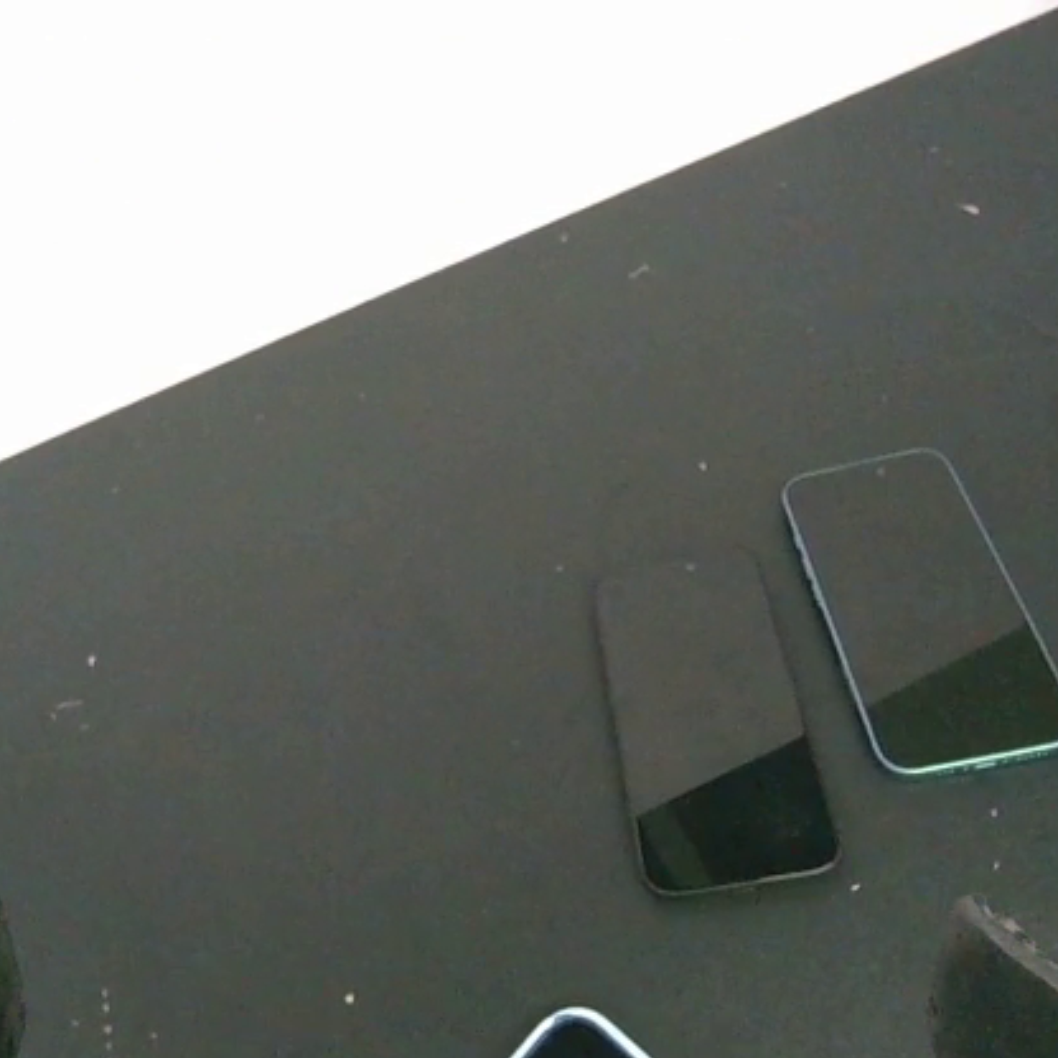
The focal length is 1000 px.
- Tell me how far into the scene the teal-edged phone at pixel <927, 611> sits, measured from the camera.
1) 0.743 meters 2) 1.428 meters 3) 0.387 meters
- 3) 0.387 meters
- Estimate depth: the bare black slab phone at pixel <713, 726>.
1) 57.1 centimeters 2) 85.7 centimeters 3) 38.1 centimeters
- 3) 38.1 centimeters
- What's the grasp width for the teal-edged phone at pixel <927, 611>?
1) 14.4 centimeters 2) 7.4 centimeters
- 2) 7.4 centimeters
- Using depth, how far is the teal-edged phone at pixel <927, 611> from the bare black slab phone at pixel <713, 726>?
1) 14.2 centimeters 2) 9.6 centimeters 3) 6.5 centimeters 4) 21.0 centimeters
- 2) 9.6 centimeters
